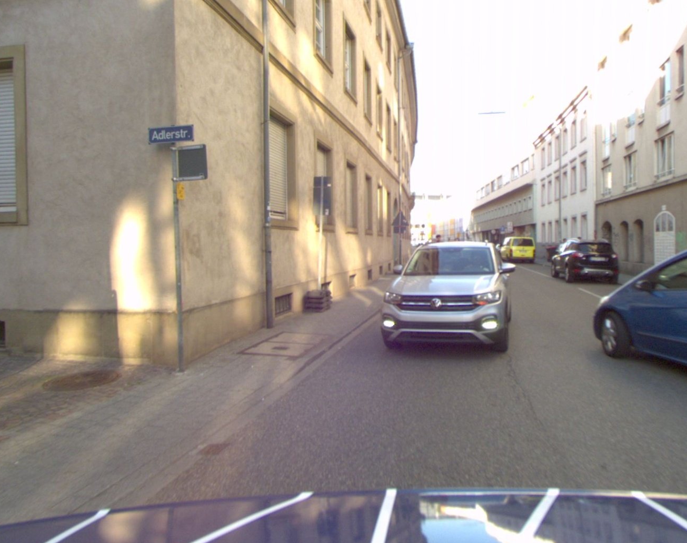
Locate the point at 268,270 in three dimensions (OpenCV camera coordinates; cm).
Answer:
(-128, -3, 859)

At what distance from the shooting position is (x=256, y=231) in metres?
8.43

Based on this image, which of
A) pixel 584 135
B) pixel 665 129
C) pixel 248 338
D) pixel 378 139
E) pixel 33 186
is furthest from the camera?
pixel 584 135

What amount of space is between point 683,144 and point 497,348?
43.3 feet

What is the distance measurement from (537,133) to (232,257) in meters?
37.8

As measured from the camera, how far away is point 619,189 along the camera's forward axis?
2040 cm

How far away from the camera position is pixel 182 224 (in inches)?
249

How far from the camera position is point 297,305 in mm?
10283

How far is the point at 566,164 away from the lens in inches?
1188

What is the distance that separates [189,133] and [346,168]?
882 cm

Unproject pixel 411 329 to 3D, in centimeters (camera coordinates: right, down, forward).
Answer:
(90, 73, 612)

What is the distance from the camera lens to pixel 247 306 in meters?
8.09

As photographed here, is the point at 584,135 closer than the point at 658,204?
No

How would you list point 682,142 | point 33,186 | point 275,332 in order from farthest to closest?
point 682,142
point 275,332
point 33,186

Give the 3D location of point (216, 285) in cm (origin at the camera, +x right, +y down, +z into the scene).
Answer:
(-180, 18, 720)

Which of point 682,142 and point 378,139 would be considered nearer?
point 682,142

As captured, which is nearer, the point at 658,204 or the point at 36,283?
the point at 36,283

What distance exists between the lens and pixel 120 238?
20.9 ft

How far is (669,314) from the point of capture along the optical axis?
493cm

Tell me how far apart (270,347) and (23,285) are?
3388 mm

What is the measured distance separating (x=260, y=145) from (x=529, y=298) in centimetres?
945

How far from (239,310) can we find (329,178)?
608 centimetres

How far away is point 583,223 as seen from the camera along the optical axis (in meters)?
26.7
